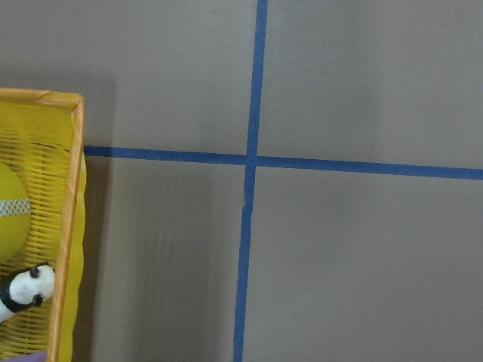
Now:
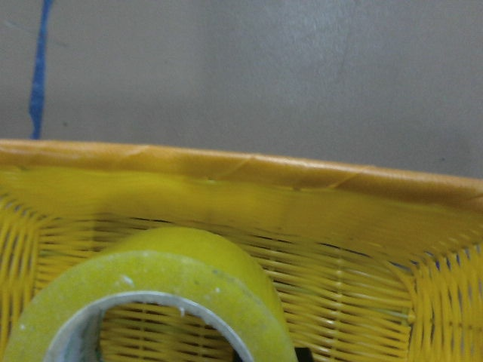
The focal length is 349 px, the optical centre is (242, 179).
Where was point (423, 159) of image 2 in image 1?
[94, 95]
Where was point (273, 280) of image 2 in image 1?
[7, 165]
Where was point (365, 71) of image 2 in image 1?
[63, 47]
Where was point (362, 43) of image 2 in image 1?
[62, 31]
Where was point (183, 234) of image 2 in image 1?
out of view
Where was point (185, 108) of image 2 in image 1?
out of view
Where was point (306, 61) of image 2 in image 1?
[32, 43]
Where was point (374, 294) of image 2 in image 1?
[61, 169]
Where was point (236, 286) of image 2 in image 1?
out of view
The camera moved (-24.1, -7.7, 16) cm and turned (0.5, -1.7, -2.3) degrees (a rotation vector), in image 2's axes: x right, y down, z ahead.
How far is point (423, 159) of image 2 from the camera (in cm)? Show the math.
Same point in image 1: (94, 95)
Lens distortion: small
Without the rotation = (94, 95) rotated by (-0.5, 1.7, 2.3) degrees = (110, 94)
Disparity in x = 110 - 423 = -313 px
Pixels from centre = 110 - 242 = -132 px
Depth = (focal length × move right - pixels from centre × move ahead) / disparity = (349 × (-24.1) - (-132) × 16) / (-313) = (-8410.9 - (-2112)) / (-313) = -6298.9 / (-313) = 20.1 cm
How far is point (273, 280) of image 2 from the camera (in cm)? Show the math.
Same point in image 1: (7, 165)
Lens distortion: small
Without the rotation = (7, 165) rotated by (-0.5, 1.7, 2.3) degrees = (23, 159)
Disparity in x = 23 - 273 = -250 px
Pixels from centre = 23 - 242 = -219 px
Depth = (focal length × move right - pixels from centre × move ahead) / disparity = (349 × (-24.1) - (-219) × 16) / (-250) = (-8410.9 - (-3504)) / (-250) = -4906.9 / (-250) = 19.6 cm
